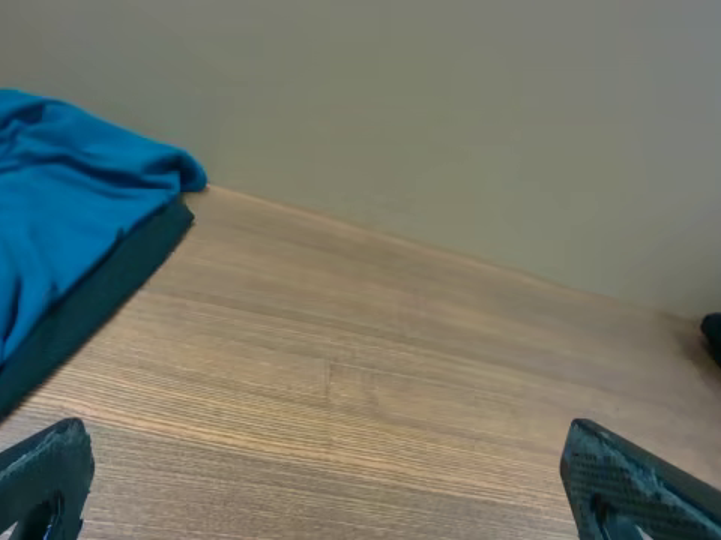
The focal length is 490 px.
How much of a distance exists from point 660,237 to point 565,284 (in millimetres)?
137

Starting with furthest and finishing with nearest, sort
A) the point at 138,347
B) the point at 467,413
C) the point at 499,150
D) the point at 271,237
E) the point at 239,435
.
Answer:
the point at 499,150
the point at 271,237
the point at 467,413
the point at 138,347
the point at 239,435

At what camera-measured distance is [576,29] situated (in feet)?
1.754

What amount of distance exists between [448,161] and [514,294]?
18.9 cm

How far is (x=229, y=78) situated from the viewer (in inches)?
20.80

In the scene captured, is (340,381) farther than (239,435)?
Yes

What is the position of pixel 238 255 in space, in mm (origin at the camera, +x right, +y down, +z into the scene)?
(-122, -14, 477)

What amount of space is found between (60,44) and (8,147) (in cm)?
14.0

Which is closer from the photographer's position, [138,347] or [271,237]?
[138,347]

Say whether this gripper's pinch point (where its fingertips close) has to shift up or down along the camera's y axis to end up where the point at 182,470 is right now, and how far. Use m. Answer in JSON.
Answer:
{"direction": "down", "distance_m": 0.078}

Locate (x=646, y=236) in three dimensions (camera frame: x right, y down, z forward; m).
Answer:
(0.392, -0.046, 0.689)

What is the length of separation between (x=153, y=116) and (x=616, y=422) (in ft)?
1.894

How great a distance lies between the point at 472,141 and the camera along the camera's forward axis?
594 mm

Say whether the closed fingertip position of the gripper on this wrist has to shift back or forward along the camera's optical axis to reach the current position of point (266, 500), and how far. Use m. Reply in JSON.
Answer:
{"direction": "forward", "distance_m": 0.176}

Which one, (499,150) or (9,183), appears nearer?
(9,183)

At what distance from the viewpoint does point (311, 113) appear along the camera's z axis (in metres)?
0.558

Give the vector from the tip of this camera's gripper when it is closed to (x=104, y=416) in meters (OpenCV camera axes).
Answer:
(-0.144, 0.052, 0.182)

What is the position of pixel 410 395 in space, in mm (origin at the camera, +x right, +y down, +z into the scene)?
(40, 101, 394)

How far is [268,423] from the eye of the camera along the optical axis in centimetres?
31.7

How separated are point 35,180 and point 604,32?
0.595 m

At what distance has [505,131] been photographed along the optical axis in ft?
1.937

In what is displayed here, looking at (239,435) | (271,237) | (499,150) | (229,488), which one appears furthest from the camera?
(499,150)

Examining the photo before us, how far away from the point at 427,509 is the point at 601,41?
0.515 m

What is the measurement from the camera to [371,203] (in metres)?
0.628

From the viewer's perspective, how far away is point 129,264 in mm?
393

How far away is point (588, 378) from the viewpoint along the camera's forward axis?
516 mm

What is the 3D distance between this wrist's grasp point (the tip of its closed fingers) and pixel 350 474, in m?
0.232
